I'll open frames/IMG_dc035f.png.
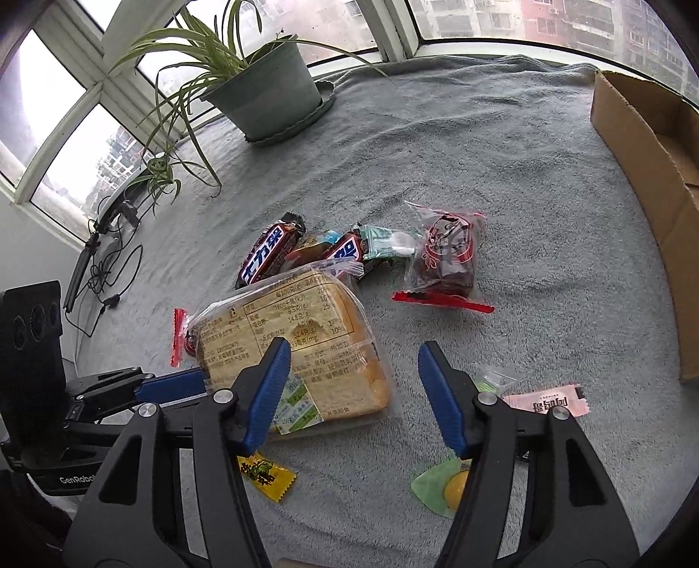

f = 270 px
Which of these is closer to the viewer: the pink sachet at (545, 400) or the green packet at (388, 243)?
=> the pink sachet
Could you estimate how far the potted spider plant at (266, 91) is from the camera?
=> 25.0 cm
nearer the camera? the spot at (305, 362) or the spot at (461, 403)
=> the spot at (461, 403)
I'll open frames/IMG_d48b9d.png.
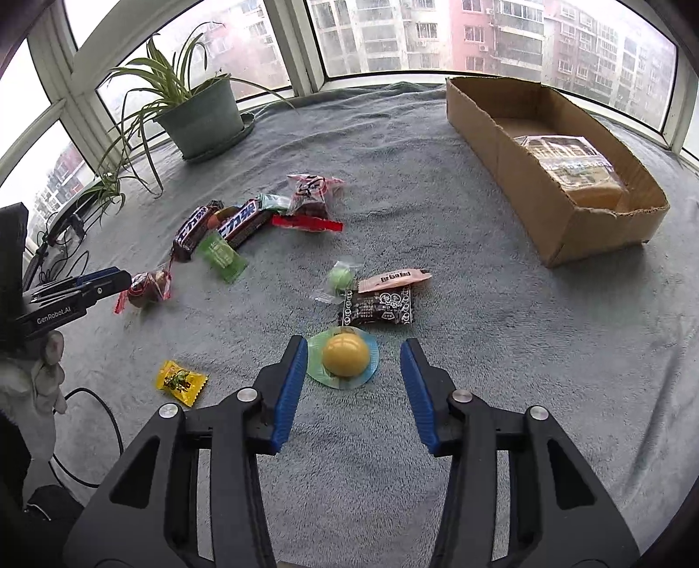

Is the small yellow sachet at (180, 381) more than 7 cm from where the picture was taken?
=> yep
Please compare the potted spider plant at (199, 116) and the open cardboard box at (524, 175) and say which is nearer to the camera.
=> the open cardboard box
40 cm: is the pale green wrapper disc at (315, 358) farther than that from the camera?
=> nope
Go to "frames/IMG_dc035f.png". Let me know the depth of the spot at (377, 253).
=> 16.2 cm
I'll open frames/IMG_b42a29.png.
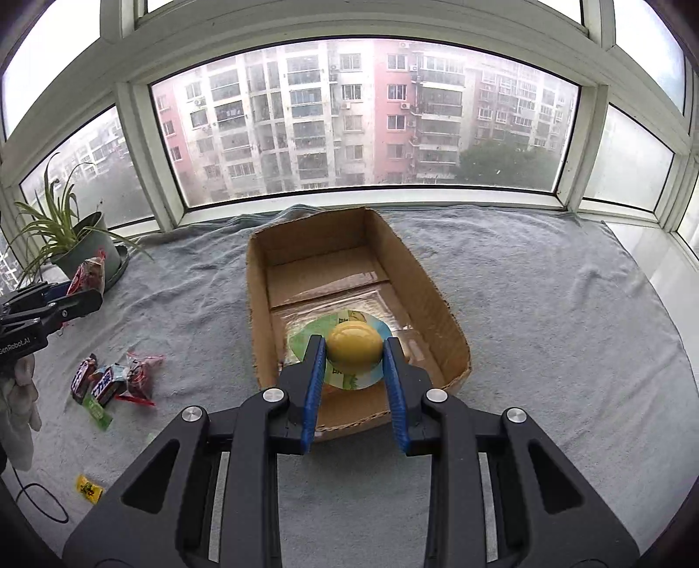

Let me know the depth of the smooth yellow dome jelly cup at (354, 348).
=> 11.1 cm
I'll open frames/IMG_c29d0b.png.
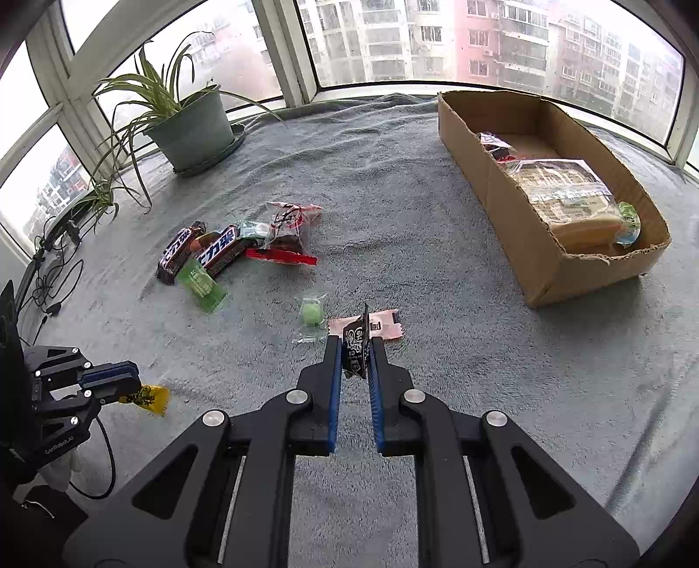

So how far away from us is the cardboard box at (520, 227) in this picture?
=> 15.5 cm
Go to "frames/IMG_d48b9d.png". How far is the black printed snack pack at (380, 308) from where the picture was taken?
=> 16.9 cm
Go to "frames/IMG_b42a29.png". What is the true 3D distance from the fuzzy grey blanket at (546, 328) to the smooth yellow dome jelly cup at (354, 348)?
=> 29.9 cm
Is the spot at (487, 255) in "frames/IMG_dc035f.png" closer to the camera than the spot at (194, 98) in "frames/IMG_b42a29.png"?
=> yep
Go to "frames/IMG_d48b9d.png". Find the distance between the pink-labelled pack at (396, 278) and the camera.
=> 17.6 cm
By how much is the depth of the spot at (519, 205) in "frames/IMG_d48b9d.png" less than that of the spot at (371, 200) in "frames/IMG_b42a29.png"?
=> 28.3 cm
